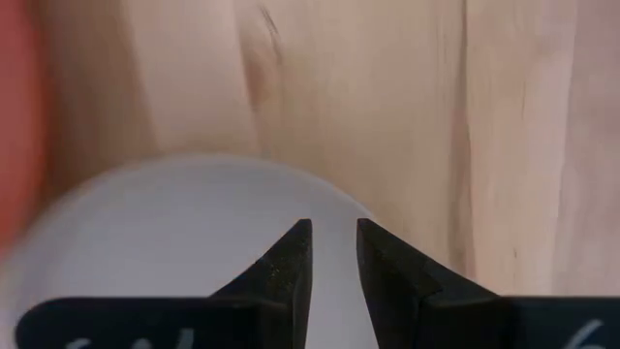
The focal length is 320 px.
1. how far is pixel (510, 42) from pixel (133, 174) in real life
167 mm or so.
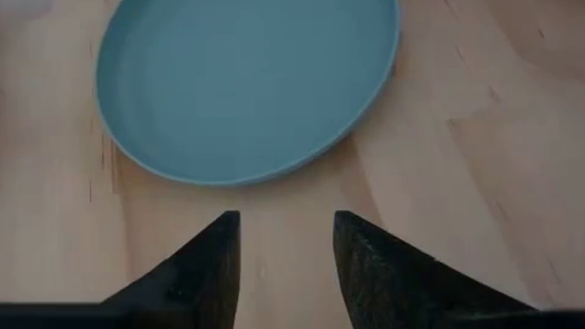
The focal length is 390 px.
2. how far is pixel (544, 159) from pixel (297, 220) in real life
119 mm or so.
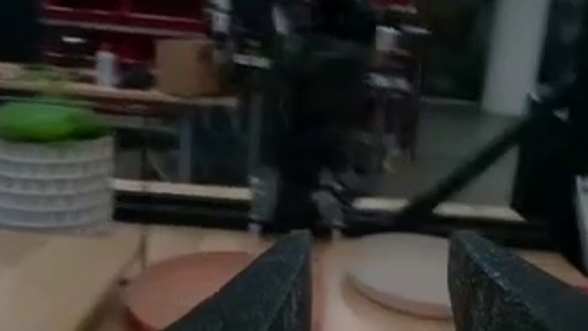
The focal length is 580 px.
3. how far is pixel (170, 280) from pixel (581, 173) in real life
527 mm or so.
